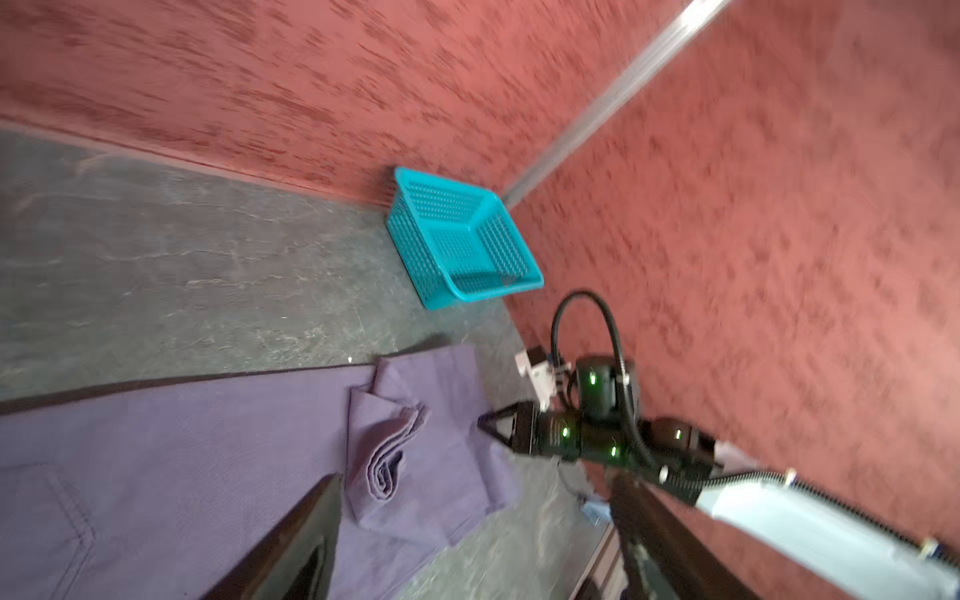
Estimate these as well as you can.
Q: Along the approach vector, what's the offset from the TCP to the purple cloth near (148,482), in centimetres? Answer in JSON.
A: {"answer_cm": 13.1}
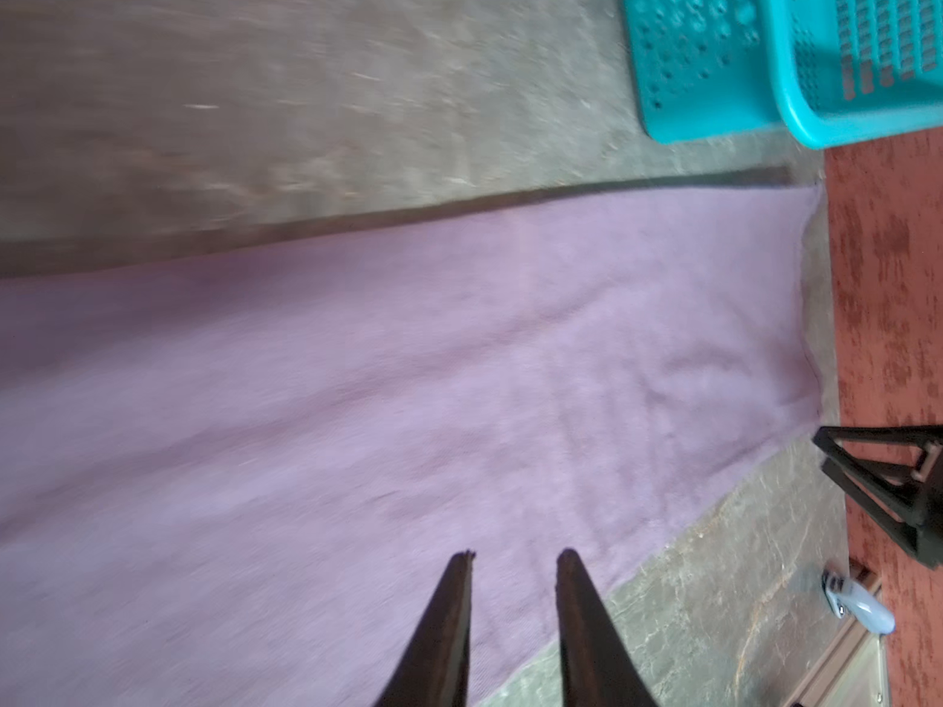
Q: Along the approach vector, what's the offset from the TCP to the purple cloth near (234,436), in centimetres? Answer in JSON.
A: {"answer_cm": 6.8}
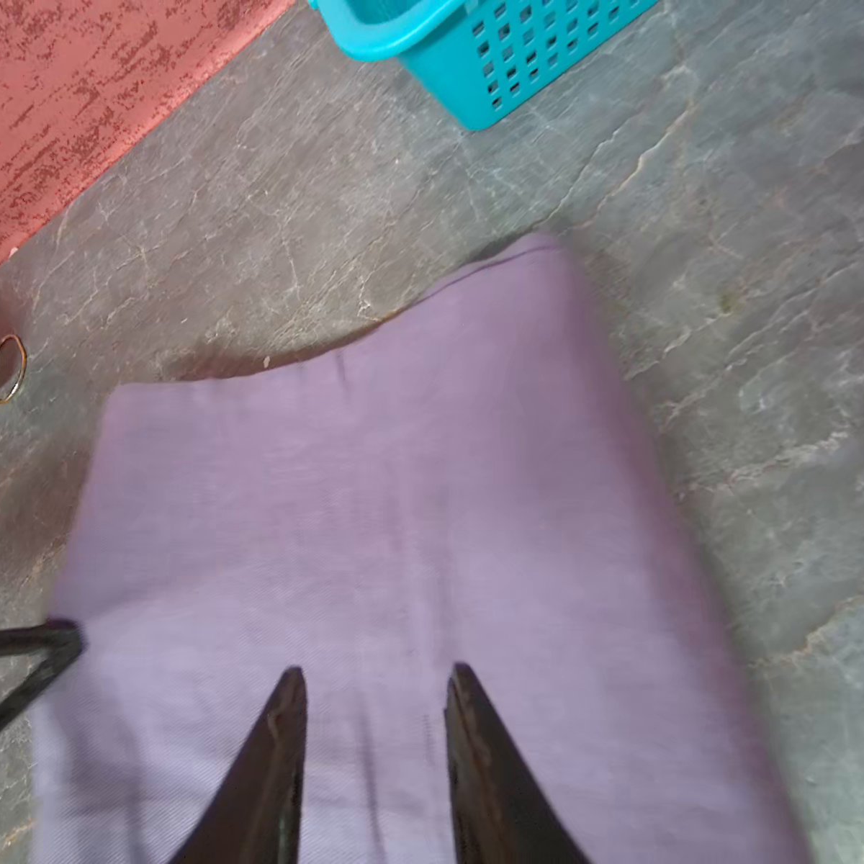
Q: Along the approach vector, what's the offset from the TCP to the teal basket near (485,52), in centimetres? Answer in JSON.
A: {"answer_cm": 21.7}
